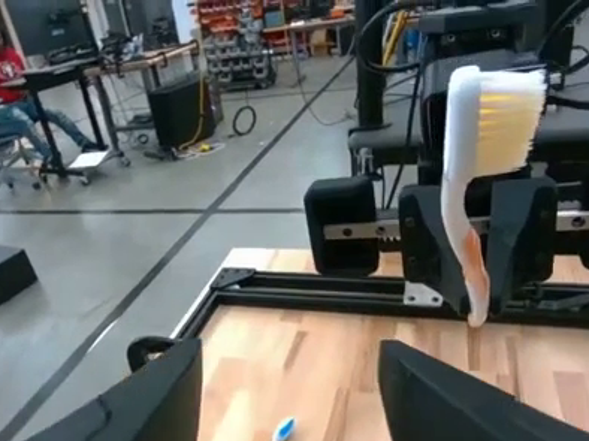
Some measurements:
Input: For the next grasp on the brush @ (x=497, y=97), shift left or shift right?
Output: Looks like right.
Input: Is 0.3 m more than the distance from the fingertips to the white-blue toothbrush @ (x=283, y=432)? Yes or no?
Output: No
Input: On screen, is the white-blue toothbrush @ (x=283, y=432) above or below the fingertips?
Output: The white-blue toothbrush @ (x=283, y=432) appears below the fingertips in the photo.
